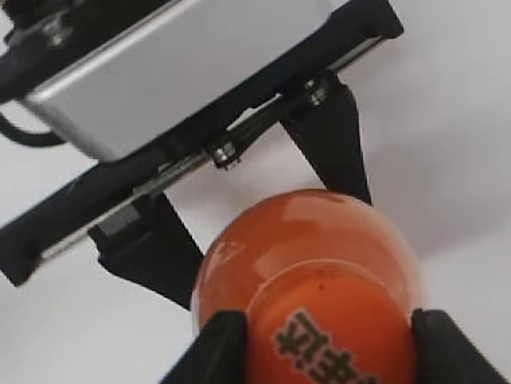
> Could you estimate how far the orange cap seen at 328,369 is from the fingertips of the gripper (millimetres)? Roughly is fine. Write numbers in words.
sixteen millimetres
